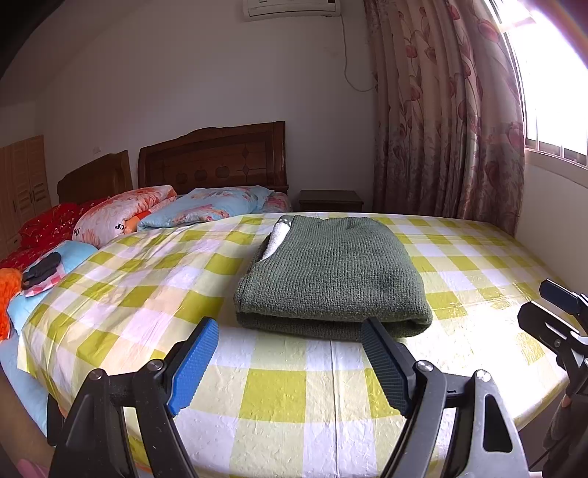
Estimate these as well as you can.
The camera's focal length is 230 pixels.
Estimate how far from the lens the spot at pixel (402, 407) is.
5.9 cm
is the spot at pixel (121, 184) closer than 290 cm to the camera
yes
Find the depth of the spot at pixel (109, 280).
32.5 cm
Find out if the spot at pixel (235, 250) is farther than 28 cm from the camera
yes
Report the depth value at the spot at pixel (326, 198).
160.6 cm
